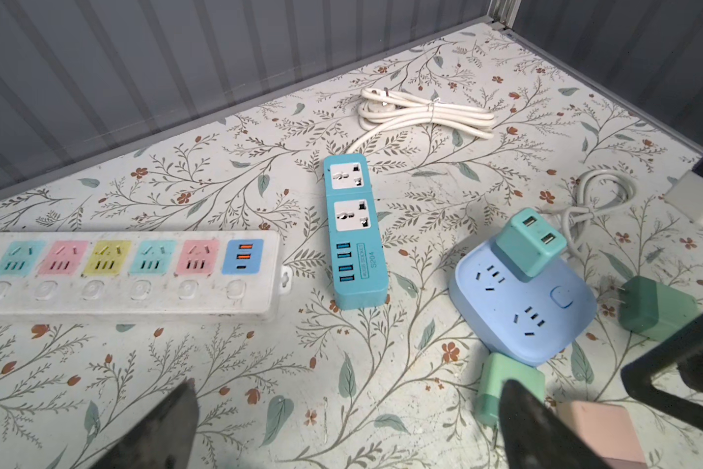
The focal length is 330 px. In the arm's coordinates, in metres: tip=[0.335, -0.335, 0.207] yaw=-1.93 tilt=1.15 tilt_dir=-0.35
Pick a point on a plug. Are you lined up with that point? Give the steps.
Plug: pixel (531, 242)
Going straight down, the gripper lands at: (351, 462)
Error right in the image ≈ 0.143 m
Error up in the image ≈ 0.124 m
Image right, in the arm's axes = (cos(yaw), sin(yaw)) = (cos(-1.93), sin(-1.93)) = (-0.352, -0.936)
Image up, in the arm's axes = (-sin(yaw), cos(yaw)) = (0.936, -0.352)
Move = error right × image right + error up × image up = 0.143 × (-0.352, -0.936) + 0.124 × (0.936, -0.352) = (0.066, -0.177) m
Target = tip + move = (0.335, -0.335) + (0.066, -0.177) = (0.401, -0.512) m
Distance to move = √(0.066² + (-0.177)²) = 0.189 m
Lined up (within 0.02 m)? 0.189 ≥ 0.02, so no
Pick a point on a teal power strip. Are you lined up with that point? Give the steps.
Teal power strip: pixel (358, 261)
Going straight down, the gripper lands at: (351, 462)
Error right in the image ≈ 0.009 m
Error up in the image ≈ 0.137 m
Image right, in the arm's axes = (cos(yaw), sin(yaw)) = (cos(-1.93), sin(-1.93)) = (-0.352, -0.936)
Image up, in the arm's axes = (-sin(yaw), cos(yaw)) = (0.936, -0.352)
Move = error right × image right + error up × image up = 0.009 × (-0.352, -0.936) + 0.137 × (0.936, -0.352) = (0.125, -0.057) m
Target = tip + move = (0.335, -0.335) + (0.125, -0.057) = (0.460, -0.392) m
Distance to move = √(0.125² + (-0.057)²) = 0.137 m
Lined up (within 0.02 m)? 0.137 ≥ 0.02, so no
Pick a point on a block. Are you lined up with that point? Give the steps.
Block: pixel (600, 423)
Going straight down, the gripper lands at: (351, 462)
Error right in the image ≈ 0.175 m
Error up in the image ≈ 0.018 m
Image right, in the arm's axes = (cos(yaw), sin(yaw)) = (cos(-1.93), sin(-1.93)) = (-0.352, -0.936)
Image up, in the arm's axes = (-sin(yaw), cos(yaw)) = (0.936, -0.352)
Move = error right × image right + error up × image up = 0.175 × (-0.352, -0.936) + 0.018 × (0.936, -0.352) = (-0.045, -0.170) m
Target = tip + move = (0.335, -0.335) + (-0.045, -0.170) = (0.290, -0.505) m
Distance to move = √((-0.045)² + (-0.170)²) = 0.176 m
Lined up (within 0.02 m)? 0.176 ≥ 0.02, so no
